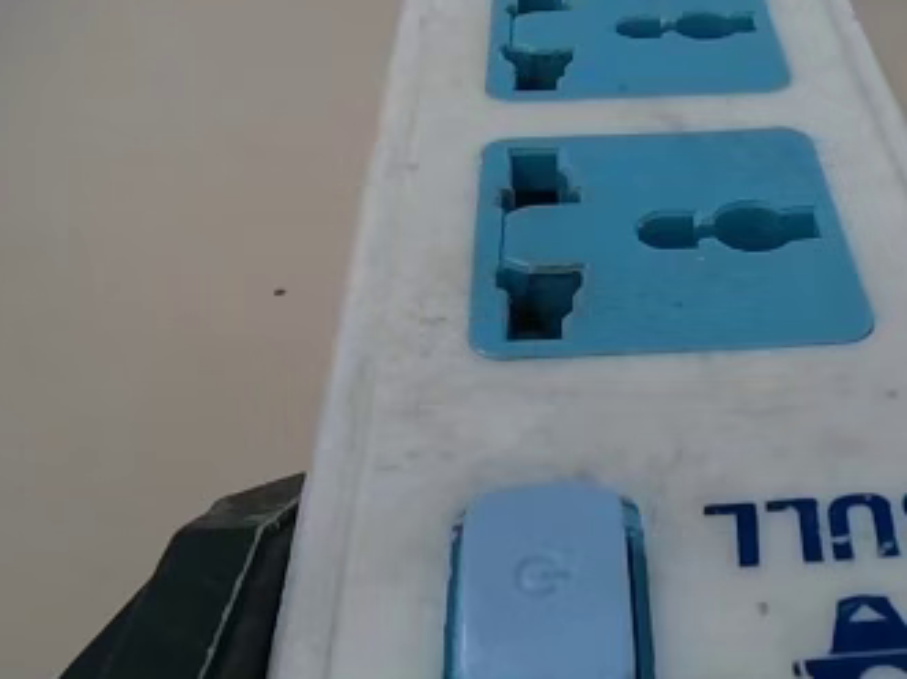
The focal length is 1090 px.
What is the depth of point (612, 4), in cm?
12.6
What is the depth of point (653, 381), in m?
0.082
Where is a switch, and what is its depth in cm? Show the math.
Location: (543, 658)
Opposite edges: (456, 616), (631, 616)
Size in the image = 631 − 456 = 175 px
Real size ≈ 1.1 cm
Distance from the camera = focal length × real size ÷ size in the image = 1090 × 1.1 ÷ 175 = 6.9 cm
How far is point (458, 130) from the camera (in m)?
0.109
